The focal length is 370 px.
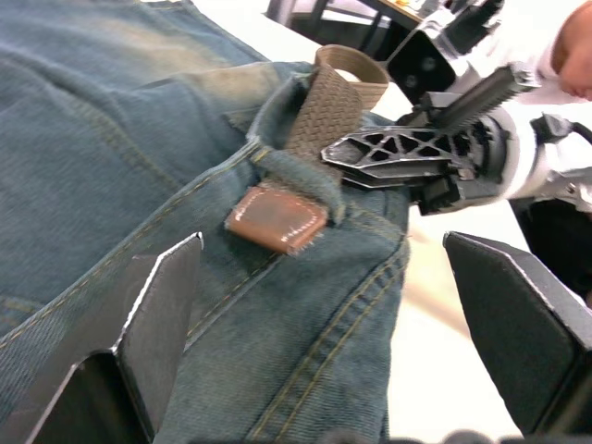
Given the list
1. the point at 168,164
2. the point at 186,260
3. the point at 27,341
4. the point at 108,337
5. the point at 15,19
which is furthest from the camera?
the point at 15,19

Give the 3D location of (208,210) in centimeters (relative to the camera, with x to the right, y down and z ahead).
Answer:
(-3.7, -0.4, 15.9)

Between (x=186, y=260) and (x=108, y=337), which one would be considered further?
(x=186, y=260)

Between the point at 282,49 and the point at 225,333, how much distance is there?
42.4cm

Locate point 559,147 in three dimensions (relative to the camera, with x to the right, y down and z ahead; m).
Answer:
(0.158, -0.044, 0.215)

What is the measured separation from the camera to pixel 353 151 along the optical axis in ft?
0.581

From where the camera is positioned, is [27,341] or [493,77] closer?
[27,341]

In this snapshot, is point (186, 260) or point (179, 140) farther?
point (179, 140)

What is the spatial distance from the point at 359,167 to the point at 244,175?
0.053 meters

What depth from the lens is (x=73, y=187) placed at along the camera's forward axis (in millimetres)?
161

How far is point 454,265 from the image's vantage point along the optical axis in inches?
3.87

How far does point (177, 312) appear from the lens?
0.081m

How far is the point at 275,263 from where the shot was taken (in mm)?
158

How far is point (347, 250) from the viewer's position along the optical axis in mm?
163

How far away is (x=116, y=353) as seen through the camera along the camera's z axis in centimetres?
5.6

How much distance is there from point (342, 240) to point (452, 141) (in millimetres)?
90

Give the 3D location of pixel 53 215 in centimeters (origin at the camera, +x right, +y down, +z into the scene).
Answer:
(-9.9, -0.2, 14.8)

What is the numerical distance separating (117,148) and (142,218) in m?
0.051

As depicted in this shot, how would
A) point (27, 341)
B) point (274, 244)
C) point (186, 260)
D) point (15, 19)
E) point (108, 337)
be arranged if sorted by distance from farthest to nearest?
point (15, 19)
point (274, 244)
point (27, 341)
point (186, 260)
point (108, 337)

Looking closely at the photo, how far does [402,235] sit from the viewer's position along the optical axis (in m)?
0.177

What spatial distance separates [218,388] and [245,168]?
0.092 meters

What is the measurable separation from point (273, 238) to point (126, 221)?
6.5 centimetres

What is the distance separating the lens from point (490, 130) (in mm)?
196
